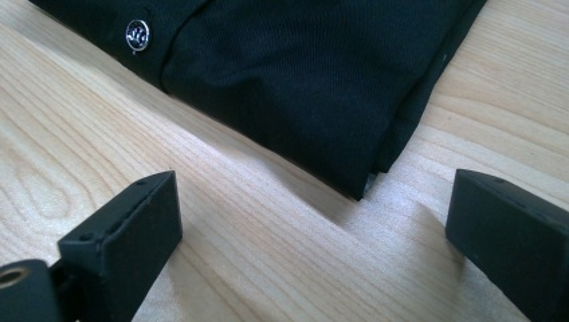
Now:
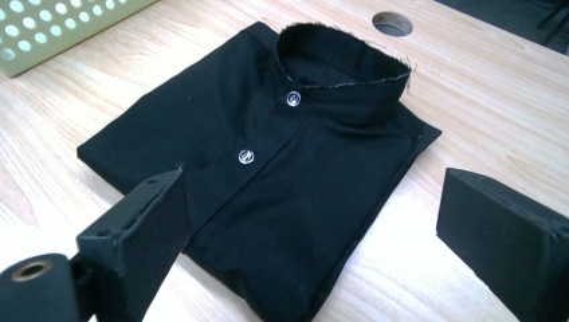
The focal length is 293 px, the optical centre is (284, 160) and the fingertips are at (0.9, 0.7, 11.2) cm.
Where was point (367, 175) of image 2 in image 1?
out of view
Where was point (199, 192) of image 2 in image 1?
out of view
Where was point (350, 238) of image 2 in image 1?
[442, 39]
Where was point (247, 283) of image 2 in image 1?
[273, 104]
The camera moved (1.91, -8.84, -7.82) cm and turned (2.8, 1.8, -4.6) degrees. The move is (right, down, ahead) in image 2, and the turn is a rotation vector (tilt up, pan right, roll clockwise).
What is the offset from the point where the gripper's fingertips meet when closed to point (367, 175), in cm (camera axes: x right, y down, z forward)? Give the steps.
Match in image 1: out of view, so can't triangulate
Estimated depth ≈ 21.7 cm
Right of the camera = (x - centre x) * depth / focal length = (367 - 284) * 21.7 / 293 = 6.1 cm
Down from the camera = (y - centre y) * depth / focal length = (175 - 160) * 21.7 / 293 = 1.1 cm
Offset = (right, down, depth) - fingertips = (6.1, 1.1, 21.7) - (0.9, 0.7, 11.2) = (5.2, 0.4, 10.5) cm
Is that point where the fingertips would close? no
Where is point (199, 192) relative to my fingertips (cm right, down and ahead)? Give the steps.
Match in image 1: out of view, so can't triangulate
Estimated depth ≈ 19.4 cm
Right of the camera = (x - centre x) * depth / focal length = (199 - 284) * 19.4 / 293 = -5.6 cm
Down from the camera = (y - centre y) * depth / focal length = (192 - 160) * 19.4 / 293 = 2.1 cm
Offset = (right, down, depth) - fingertips = (-5.6, 2.1, 19.4) - (0.9, 0.7, 11.2) = (-6.5, 1.4, 8.2) cm
Is that point where the fingertips would close? no
